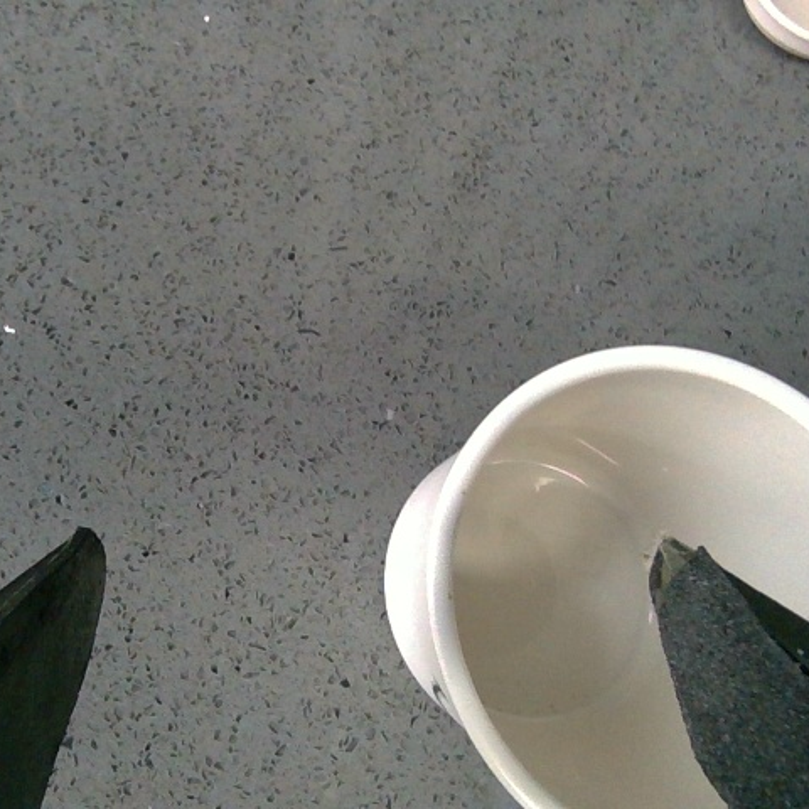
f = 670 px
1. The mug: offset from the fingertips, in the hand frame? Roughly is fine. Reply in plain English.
Head 7 cm to the right, 9 cm down and 5 cm forward.
